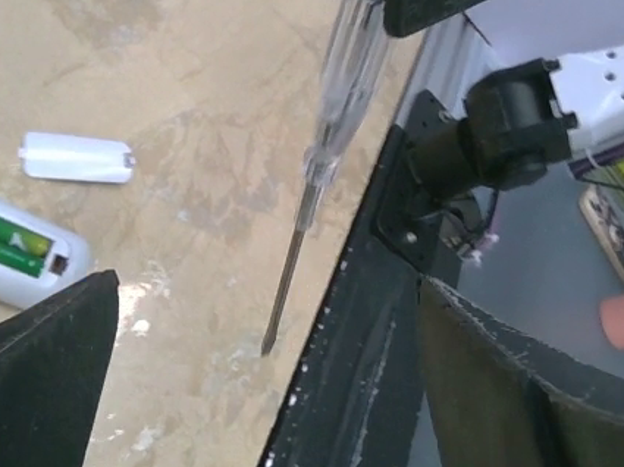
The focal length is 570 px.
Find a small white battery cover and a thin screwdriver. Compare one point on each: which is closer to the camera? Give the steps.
Small white battery cover: pixel (56, 157), depth: about 32.1 cm
Thin screwdriver: pixel (360, 44), depth: about 11.0 cm
Depths: 11.0 < 32.1
Closer to the camera: thin screwdriver
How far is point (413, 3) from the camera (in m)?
0.101
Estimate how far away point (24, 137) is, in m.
0.316
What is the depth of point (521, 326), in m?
0.573
